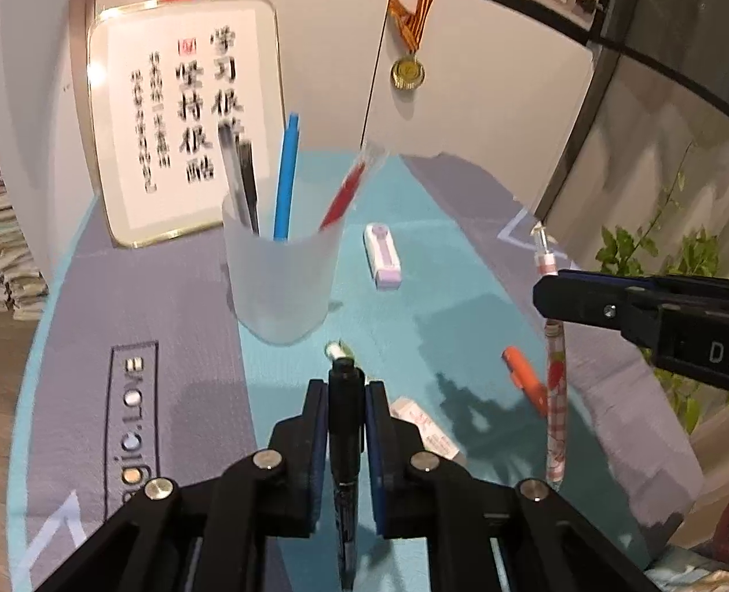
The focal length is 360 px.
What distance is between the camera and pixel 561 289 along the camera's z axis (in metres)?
0.131

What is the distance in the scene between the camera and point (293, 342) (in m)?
0.248

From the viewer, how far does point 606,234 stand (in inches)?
23.13

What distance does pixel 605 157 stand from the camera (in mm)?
721

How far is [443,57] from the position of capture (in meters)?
0.556

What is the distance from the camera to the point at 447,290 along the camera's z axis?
0.319 m

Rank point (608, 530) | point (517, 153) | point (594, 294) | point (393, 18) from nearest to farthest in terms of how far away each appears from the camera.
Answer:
point (594, 294) < point (608, 530) < point (393, 18) < point (517, 153)

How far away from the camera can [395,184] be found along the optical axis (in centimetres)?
44.1

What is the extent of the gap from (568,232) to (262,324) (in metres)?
0.960

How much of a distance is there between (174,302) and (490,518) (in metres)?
0.262

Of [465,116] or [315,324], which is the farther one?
[465,116]

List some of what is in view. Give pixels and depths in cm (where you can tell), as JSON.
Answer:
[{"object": "black pen", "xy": [344, 445], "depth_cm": 10.4}, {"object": "framed calligraphy sign", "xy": [181, 116], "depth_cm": 26.5}, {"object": "orange marker", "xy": [526, 376], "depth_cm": 25.3}, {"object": "frosted pen cup", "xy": [279, 283], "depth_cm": 20.2}, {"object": "white eraser", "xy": [424, 427]}, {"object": "lilac correction tape", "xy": [383, 254], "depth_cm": 31.5}]

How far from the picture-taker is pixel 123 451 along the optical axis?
163 millimetres

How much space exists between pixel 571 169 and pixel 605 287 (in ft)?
3.063

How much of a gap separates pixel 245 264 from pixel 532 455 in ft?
0.758

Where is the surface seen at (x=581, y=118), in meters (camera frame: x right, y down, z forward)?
(0.558, -0.455, 0.702)

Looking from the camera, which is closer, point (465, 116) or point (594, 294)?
point (594, 294)

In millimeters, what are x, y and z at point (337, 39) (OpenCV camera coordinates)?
(-42, -445, 496)
